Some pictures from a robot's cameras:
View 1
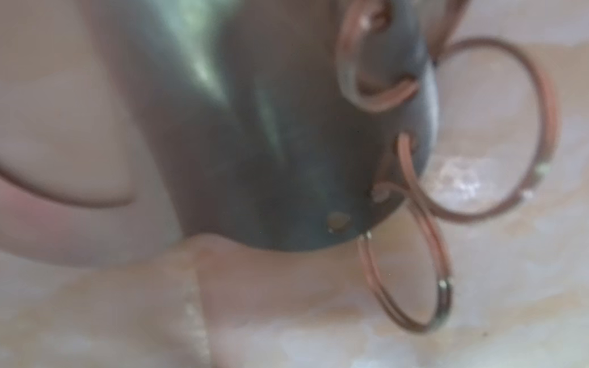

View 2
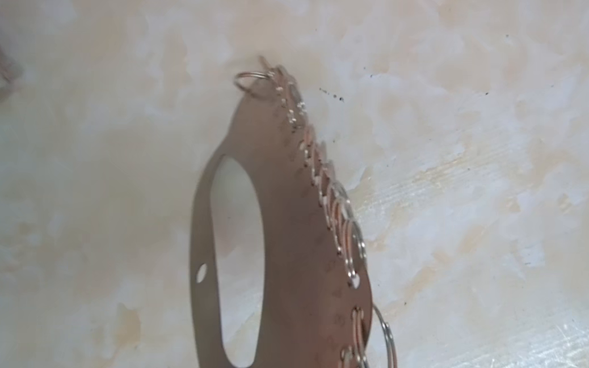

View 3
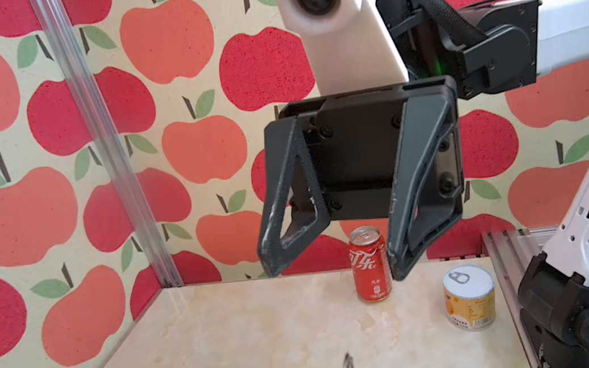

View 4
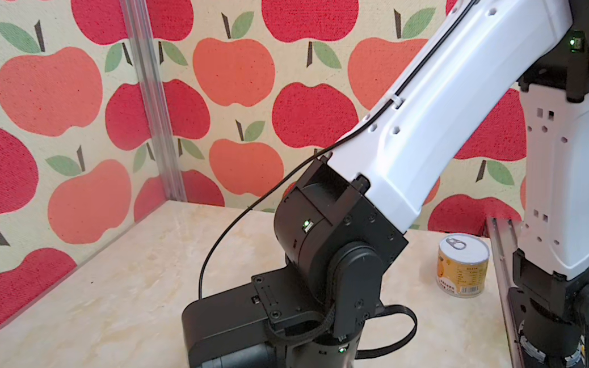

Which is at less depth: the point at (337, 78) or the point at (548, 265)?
point at (548, 265)
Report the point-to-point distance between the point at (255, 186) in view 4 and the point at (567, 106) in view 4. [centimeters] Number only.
70.5
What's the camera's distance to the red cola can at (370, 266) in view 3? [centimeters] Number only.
64.0
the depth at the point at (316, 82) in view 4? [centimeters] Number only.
76.4
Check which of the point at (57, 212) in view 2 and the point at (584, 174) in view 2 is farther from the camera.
point at (57, 212) in view 2
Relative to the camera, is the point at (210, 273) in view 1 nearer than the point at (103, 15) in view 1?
No
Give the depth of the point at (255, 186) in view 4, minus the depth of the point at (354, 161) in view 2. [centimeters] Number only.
71.0
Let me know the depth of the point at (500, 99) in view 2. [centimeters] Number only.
19.8
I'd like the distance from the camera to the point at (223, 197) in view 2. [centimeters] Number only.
21.3
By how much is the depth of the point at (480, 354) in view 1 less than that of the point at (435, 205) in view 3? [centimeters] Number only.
9.1
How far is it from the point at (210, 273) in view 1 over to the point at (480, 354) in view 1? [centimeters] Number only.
7.2
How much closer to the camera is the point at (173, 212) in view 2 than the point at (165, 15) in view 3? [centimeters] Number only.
51.6
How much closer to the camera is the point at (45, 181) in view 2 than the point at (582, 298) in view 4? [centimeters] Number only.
14.7
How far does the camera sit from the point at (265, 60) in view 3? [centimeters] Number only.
71.6
